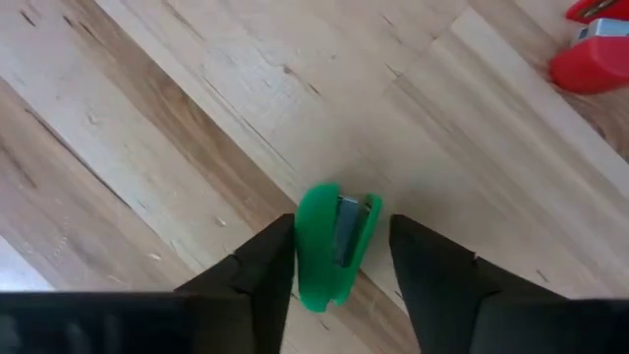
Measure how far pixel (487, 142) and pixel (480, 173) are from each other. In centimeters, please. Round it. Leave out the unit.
1
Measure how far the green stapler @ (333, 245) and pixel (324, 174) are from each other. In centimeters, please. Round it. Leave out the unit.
3
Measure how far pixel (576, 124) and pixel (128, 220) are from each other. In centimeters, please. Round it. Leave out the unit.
16
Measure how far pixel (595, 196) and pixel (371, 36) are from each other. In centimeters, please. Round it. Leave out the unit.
9
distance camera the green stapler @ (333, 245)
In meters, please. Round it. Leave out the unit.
0.09
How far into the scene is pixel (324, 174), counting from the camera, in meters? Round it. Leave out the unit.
0.11
